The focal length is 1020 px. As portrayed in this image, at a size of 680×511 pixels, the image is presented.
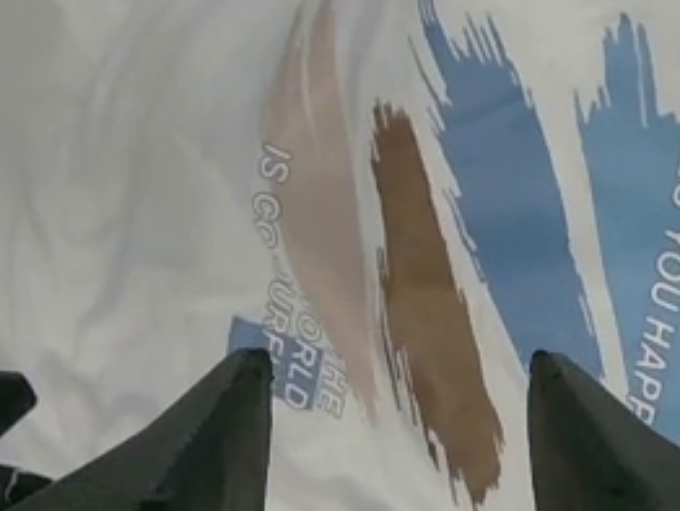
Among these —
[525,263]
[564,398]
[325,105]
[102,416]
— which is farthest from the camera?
[102,416]

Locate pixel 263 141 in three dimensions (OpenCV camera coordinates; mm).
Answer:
(-34, -51, 461)

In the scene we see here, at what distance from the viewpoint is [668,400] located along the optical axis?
0.40 metres

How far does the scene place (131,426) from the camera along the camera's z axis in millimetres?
526

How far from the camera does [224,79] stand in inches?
18.31

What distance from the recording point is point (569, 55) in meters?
0.39

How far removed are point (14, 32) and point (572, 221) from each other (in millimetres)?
297

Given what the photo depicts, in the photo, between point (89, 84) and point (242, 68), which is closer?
point (242, 68)

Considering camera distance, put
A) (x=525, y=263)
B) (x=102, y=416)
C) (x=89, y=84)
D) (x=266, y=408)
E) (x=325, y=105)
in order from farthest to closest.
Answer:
(x=102, y=416) → (x=89, y=84) → (x=325, y=105) → (x=525, y=263) → (x=266, y=408)

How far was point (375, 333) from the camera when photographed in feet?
1.47

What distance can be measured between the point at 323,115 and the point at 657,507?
0.37 meters

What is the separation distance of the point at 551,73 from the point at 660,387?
0.431 feet

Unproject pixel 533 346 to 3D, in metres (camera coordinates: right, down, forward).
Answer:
(0.080, 0.038, 0.418)

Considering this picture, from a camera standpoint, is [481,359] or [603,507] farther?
[481,359]

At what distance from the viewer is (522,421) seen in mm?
426

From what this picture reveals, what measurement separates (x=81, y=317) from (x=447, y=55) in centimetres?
23.9

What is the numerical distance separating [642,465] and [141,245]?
42.5cm

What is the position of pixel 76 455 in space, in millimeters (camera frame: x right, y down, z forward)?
(-138, 105, 545)

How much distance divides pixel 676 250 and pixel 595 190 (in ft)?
0.13

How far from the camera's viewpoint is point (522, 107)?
0.40 metres

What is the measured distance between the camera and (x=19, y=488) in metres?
0.58

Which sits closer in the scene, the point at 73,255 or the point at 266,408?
the point at 266,408

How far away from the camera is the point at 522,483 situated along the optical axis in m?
0.43
